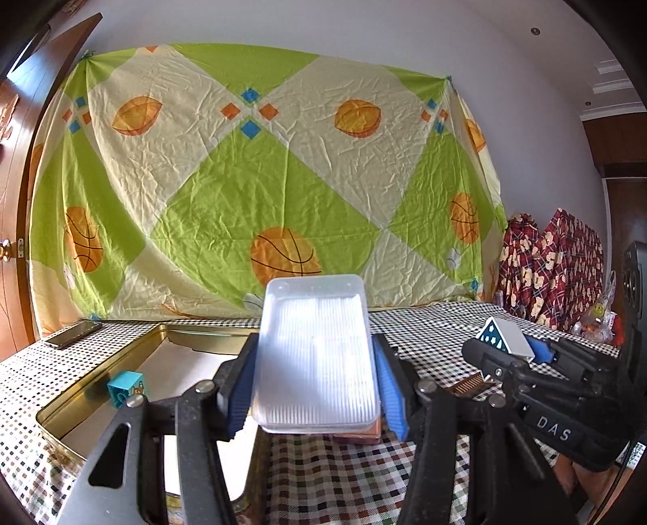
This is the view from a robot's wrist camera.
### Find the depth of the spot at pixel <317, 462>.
roughly 15.9cm

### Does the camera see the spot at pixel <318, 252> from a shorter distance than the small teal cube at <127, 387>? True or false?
false

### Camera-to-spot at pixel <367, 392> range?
roughly 9.3cm

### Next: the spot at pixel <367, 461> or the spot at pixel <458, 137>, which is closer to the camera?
the spot at pixel <367, 461>

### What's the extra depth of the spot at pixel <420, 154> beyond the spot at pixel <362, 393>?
roughly 49.4cm

